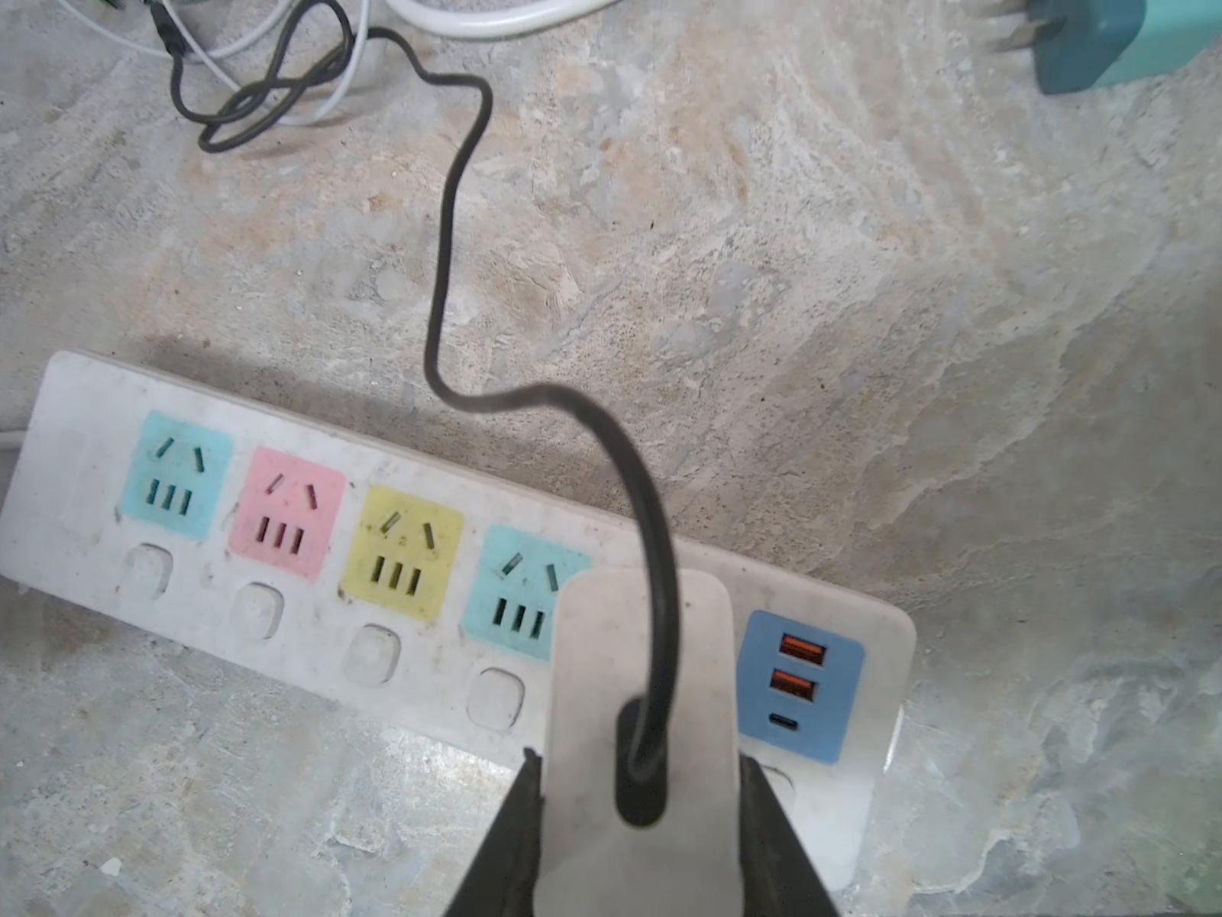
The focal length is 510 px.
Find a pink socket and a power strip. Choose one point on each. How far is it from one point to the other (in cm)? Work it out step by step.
Pink socket: pixel (292, 488), depth ≈ 16.8 cm
Power strip: pixel (359, 568), depth ≈ 16.4 cm
Offset in the image plane ≈ 3.4 cm
Depth offset = 16.8 - 16.4 = 0.4 cm
Distance = √(offset in the image plane² + depth offset²) = √(3.4² + 0.4²) = 3.4 cm
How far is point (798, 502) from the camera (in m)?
0.18
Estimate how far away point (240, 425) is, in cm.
17.1
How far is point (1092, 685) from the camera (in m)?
0.17
